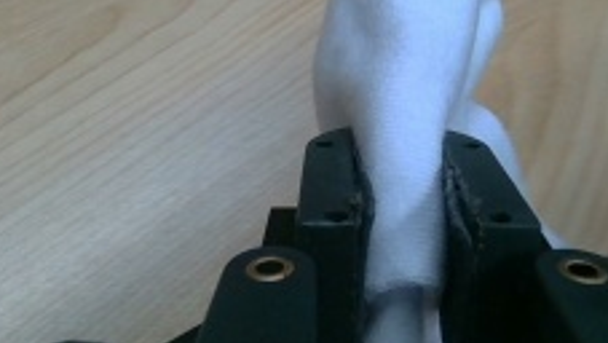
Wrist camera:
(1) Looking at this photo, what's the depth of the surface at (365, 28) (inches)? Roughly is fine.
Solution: 4 in from the camera.
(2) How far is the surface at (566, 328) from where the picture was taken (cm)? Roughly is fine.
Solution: Approximately 6 cm.
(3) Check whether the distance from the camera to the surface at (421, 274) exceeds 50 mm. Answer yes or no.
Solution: yes
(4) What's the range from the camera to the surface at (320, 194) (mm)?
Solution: Maybe 83 mm.
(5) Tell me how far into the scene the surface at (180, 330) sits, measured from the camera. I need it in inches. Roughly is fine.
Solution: 6 in or so.
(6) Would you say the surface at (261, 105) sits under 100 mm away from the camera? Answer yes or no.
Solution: no
